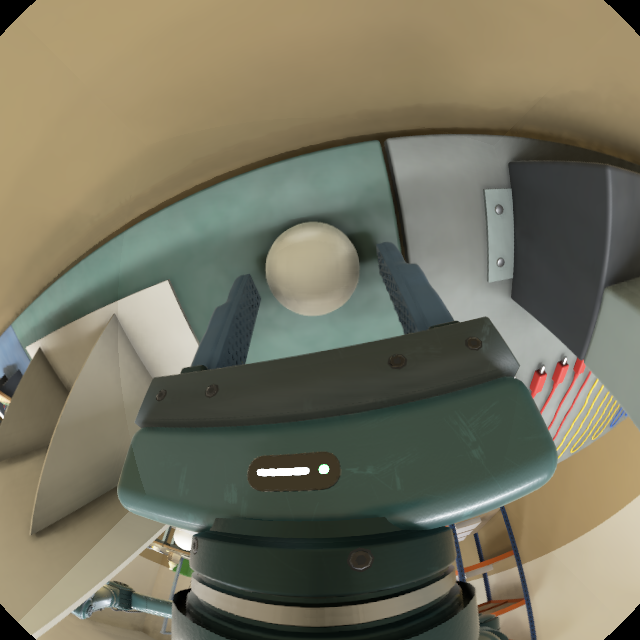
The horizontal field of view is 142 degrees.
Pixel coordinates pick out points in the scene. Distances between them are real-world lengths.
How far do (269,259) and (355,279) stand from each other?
1.98 inches

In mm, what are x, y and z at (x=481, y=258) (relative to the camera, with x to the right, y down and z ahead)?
(119, -45, 160)

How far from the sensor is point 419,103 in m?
0.109

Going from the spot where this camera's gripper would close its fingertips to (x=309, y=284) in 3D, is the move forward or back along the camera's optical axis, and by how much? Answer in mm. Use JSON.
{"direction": "back", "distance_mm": 18}

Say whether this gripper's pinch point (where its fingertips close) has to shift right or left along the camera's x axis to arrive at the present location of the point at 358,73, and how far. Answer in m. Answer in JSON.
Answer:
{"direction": "right", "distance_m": 0.018}

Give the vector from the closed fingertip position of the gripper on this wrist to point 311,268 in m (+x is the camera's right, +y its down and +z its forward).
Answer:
(-0.001, 0.002, -0.021)

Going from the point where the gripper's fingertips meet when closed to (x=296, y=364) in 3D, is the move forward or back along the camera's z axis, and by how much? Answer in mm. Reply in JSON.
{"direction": "back", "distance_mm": 83}

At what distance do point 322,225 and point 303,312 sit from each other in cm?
5.1

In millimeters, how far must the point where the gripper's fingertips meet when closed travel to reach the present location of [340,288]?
22

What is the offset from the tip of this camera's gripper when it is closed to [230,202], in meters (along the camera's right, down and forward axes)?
(-0.056, -0.049, 0.001)

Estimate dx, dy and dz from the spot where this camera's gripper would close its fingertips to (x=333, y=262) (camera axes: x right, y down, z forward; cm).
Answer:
(1.0, -0.1, -1.9)

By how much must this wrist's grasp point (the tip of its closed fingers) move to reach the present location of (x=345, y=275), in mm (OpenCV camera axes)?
(17, 4, -14)

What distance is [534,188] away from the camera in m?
0.106

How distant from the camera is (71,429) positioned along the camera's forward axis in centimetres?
11.8

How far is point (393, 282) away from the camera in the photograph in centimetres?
11.2

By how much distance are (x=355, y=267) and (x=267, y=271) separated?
5.0cm

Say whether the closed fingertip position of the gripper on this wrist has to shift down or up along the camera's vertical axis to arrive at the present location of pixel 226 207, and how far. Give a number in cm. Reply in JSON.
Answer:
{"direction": "up", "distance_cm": 4.6}

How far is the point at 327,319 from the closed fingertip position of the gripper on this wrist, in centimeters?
4.9

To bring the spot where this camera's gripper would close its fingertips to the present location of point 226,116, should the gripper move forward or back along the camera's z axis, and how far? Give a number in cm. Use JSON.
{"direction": "back", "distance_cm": 6.7}

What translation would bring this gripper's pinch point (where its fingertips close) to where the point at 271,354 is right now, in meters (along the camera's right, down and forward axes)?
(-0.037, 0.057, 0.057)
